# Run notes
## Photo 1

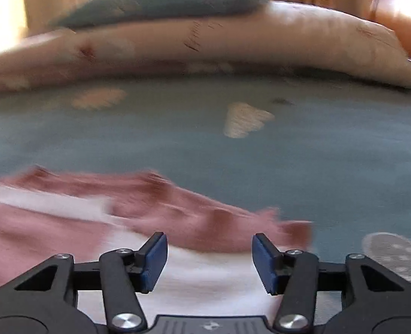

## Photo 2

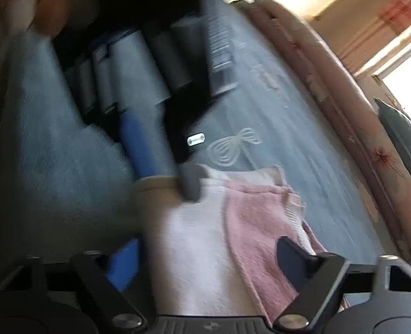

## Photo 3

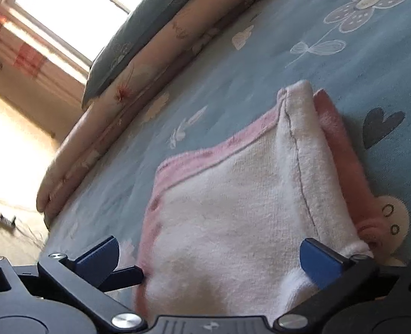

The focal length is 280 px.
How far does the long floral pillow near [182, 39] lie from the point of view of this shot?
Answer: ~0.883 m
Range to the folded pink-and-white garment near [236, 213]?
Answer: ~0.211 m
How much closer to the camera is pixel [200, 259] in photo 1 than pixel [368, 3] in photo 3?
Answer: 0.091 m
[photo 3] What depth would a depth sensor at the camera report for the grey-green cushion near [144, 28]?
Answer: ~0.922 m
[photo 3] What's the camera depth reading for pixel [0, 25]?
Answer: ~1.994 m
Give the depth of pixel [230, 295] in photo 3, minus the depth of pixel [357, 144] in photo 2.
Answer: -0.755 m
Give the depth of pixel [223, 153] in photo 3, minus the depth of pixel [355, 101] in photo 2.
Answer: -0.669 m
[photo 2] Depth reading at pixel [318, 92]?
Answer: ~1.040 m
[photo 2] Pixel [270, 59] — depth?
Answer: ~0.873 m
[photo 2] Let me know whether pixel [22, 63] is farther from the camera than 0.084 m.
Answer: yep
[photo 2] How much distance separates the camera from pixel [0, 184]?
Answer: ~0.138 m
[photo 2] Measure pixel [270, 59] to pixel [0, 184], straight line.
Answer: ~0.890 m
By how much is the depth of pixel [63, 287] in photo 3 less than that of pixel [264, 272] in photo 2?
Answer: 0.144 m
